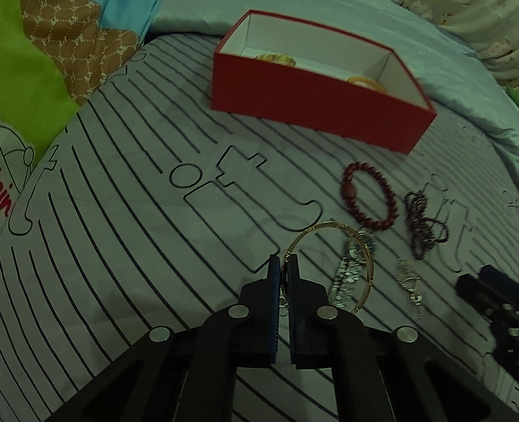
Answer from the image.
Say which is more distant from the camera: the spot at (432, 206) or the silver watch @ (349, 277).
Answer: The spot at (432, 206)
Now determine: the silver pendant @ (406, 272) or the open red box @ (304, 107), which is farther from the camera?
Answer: The open red box
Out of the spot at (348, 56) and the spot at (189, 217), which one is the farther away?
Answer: The spot at (348, 56)
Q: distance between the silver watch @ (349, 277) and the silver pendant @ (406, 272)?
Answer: 5.5 centimetres
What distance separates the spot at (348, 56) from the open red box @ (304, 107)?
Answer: 19.4 centimetres
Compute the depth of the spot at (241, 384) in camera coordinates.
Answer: 12.9 centimetres
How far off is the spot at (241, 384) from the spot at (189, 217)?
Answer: 11.7 centimetres
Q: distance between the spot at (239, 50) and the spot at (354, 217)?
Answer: 26.9 centimetres
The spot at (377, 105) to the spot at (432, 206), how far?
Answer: 11.8 centimetres
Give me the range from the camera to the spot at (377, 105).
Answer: 21.0 centimetres
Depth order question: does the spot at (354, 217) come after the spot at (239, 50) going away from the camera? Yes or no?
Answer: No
